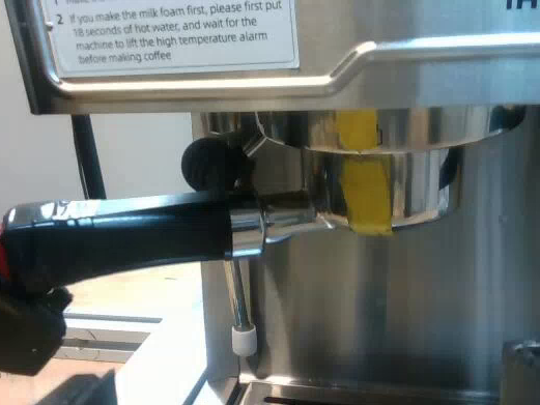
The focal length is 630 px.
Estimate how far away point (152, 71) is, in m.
0.17
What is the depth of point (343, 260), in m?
0.31
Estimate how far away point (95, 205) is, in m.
0.22
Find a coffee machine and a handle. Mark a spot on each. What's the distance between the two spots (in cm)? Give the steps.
Coffee machine: at (411, 297), depth ≈ 31.2 cm
Handle: at (59, 243), depth ≈ 21.2 cm
Difference in the image plane ≈ 13.7 cm
Depth difference = 31.2 − 21.2 = 10.0 cm
Distance = √(difference in the image plane² + depth difference²) = √(13.7² + 10.0²) = 17.0 cm
